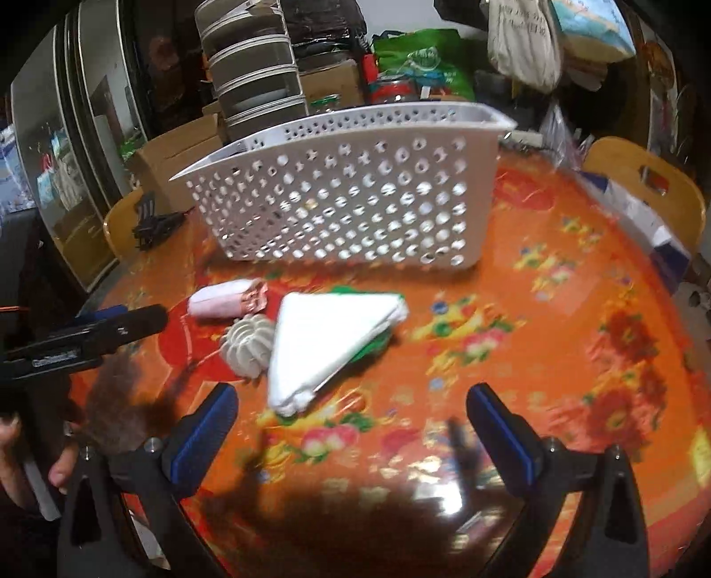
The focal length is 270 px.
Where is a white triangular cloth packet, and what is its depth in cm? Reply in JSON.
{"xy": [322, 330], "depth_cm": 15.3}
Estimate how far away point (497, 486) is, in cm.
10.4
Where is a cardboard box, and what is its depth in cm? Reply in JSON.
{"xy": [181, 147], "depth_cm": 45.3}
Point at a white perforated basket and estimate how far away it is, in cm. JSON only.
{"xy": [393, 183], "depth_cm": 16.2}
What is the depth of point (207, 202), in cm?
22.1
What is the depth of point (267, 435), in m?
0.152
